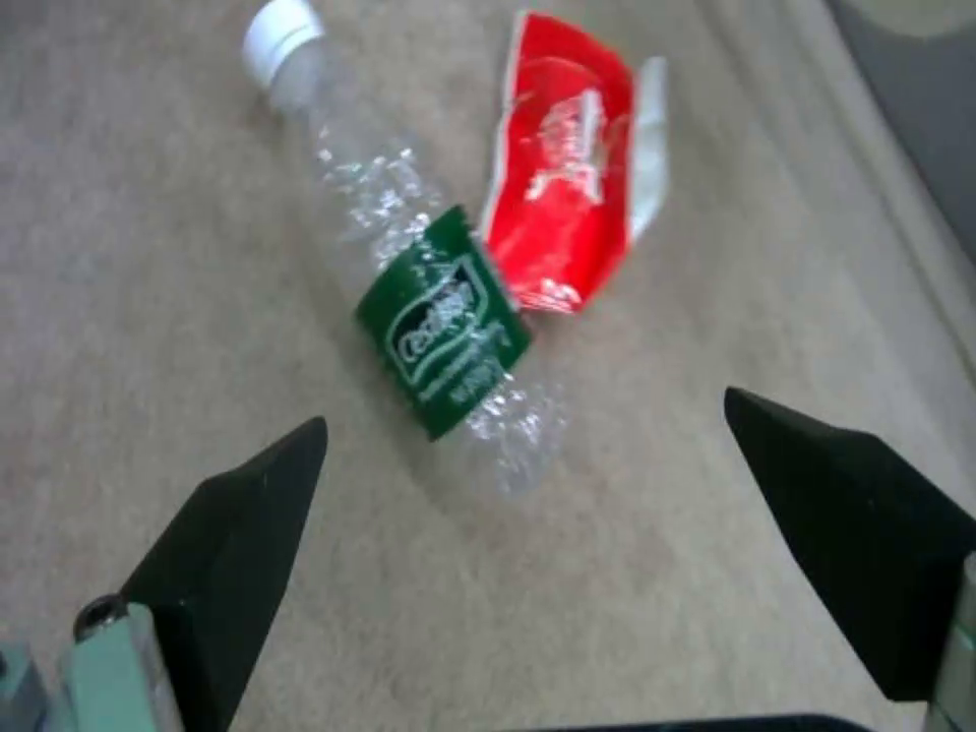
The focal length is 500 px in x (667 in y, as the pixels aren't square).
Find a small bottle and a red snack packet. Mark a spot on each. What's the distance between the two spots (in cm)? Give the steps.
Small bottle: pixel (422, 286), depth: about 19.4 cm
Red snack packet: pixel (560, 222), depth: about 27.0 cm
Offset across the image: about 7.3 cm
Depth offset = 27.0 - 19.4 = 7.6 cm
Distance = sqrt(offset across the image^2 + depth offset^2) = sqrt(7.3^2 + 7.6^2) = 10.5 cm
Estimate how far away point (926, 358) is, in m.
0.640
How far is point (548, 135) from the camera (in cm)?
28.5
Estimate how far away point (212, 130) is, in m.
0.208
